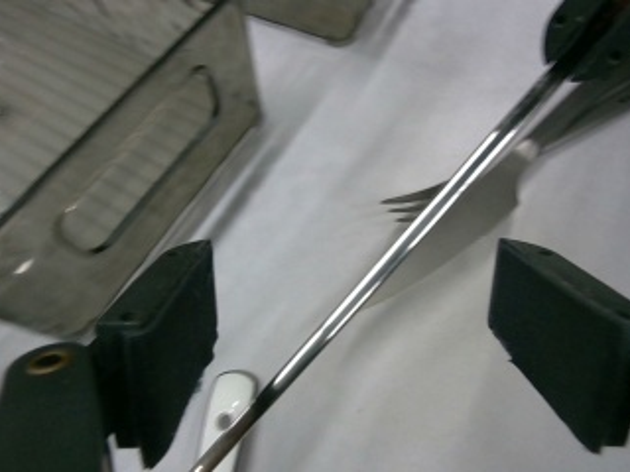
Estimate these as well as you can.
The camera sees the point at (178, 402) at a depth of 8 centimeters.
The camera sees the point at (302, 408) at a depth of 17 centimeters.
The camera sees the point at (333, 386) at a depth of 17 centimeters.
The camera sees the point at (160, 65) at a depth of 15 centimeters.
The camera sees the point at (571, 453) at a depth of 16 centimeters.
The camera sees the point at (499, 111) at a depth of 23 centimeters.
